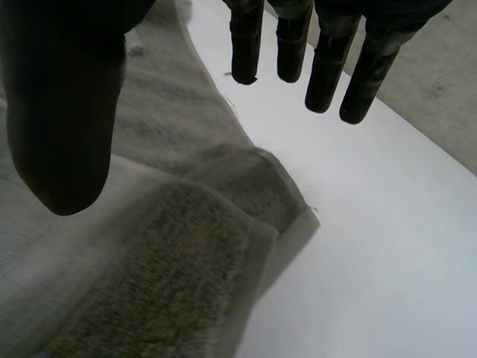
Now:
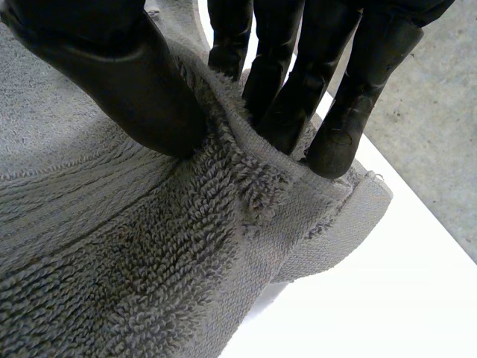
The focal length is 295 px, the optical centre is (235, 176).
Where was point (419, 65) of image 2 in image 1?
[456, 27]
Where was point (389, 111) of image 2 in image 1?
[428, 86]
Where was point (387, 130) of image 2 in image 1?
[428, 107]
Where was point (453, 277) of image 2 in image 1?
out of view
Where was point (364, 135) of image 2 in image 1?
[401, 118]
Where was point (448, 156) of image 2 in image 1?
out of view
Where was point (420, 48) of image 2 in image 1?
[456, 6]
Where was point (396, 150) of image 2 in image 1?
[443, 128]
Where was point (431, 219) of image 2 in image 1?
out of view
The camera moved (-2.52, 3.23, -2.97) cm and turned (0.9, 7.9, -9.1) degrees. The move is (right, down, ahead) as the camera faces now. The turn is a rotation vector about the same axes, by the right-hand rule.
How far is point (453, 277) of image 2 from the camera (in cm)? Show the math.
In image 1: out of view, so can't triangulate
Depth ≈ 45.6 cm
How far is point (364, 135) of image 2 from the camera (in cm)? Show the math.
In image 1: (401, 118)
Lens distortion: small
Without the rotation = (401, 118) rotated by (-0.9, -7.9, 9.1) degrees = (357, 148)
Disparity in y = 148 − 135 = 13 px
Pixels from centre = 148 − 176 = -28 px
Depth = (focal length × move down − pixels from centre × move ahead) / disparity = (295 × 3.23 − (-28) × (-2.97)) / 13 = (952.85 − 83.16) / 13 = 869.69 / 13 = 66.9 cm
